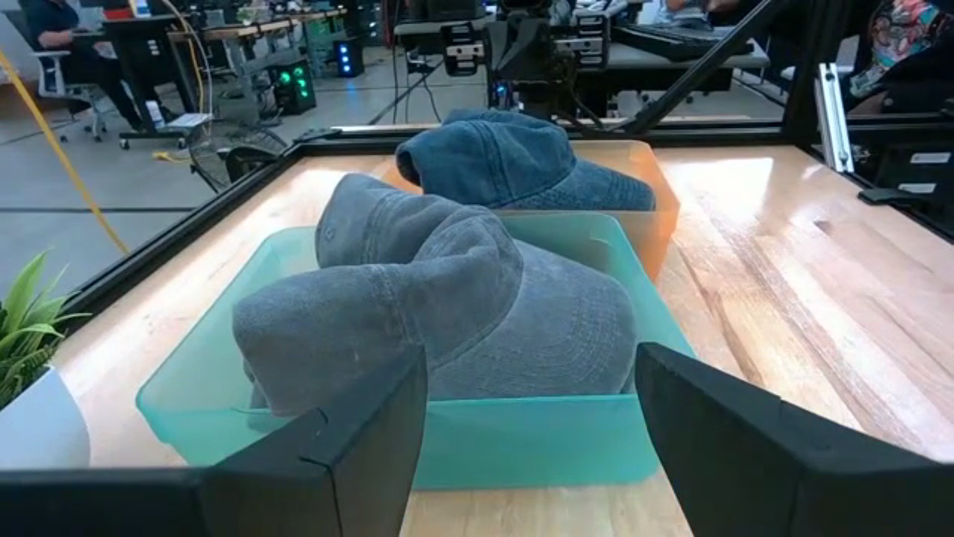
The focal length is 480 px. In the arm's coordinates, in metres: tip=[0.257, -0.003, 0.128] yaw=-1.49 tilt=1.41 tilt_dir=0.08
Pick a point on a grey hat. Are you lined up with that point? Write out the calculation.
Grey hat: at (446, 312)
Spot straight below the gripper: below the image
Offset right in the image ≈ -0.027 m
Offset up in the image ≈ 0.086 m
Image right, in the arm's axes = (cos(yaw), sin(yaw)) = (cos(-1.49), sin(-1.49)) = (0.081, -0.997)
Image up, in the arm's axes = (-sin(yaw), cos(yaw)) = (0.997, 0.081)
Move = offset right × image right + offset up × image up = -0.027 × (0.081, -0.997) + 0.086 × (0.997, 0.081) = (0.084, 0.034) m
Goal = tip + move = (0.257, -0.003) + (0.084, 0.034) = (0.341, 0.031) m
Length of the move = √(0.084² + 0.034²) = 0.091 m
Lined up (within 0.02 m)? 0.091 ≥ 0.02, so no
